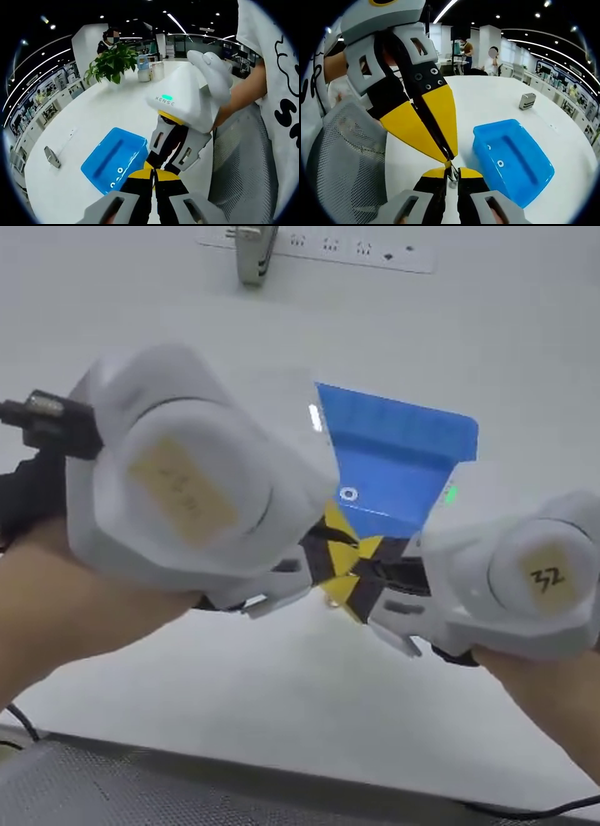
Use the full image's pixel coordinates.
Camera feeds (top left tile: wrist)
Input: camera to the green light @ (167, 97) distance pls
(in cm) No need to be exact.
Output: 7 cm
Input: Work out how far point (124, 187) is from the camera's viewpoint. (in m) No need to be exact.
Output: 0.06 m
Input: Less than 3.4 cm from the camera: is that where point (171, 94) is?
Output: no
